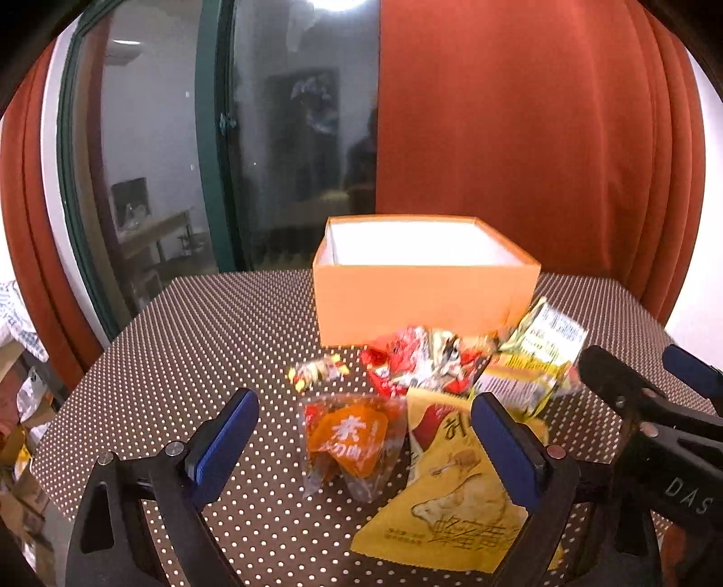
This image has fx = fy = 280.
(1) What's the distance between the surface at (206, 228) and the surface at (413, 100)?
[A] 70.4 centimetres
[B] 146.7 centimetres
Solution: A
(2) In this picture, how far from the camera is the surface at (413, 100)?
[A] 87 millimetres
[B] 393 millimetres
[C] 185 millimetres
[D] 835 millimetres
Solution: B
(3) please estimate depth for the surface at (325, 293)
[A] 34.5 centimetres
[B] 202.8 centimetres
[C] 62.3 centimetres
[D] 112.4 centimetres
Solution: A
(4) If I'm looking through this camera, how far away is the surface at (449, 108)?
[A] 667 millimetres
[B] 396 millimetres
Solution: B
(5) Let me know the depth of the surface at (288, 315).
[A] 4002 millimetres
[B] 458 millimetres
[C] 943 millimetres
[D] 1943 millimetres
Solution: B
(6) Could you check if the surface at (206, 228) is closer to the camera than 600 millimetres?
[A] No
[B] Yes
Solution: A
